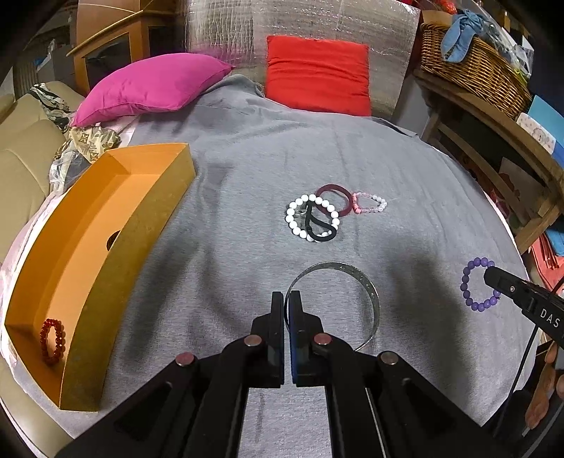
Query: Tell me how far into the scene the spot at (338, 320) sits, measured from the camera. Tell me briefly.
Result: Maybe 19.3 centimetres.
Query: Give me the depth of the spot at (334, 379). Answer in a sentence.
Result: I'd estimate 5.7 centimetres.
Query: how far the spot at (256, 84) from the spot at (315, 358)
Tell me briefly.
Result: Around 70.0 centimetres, point to point.
Query: Can you tell how far the spot at (130, 289) is from the camera? Tell me briefly.
Result: Roughly 18.6 centimetres.
Query: Determine whether the spot at (266, 403) is positioned at a distance of less than 30 centimetres from the camera. True or false?
Result: true
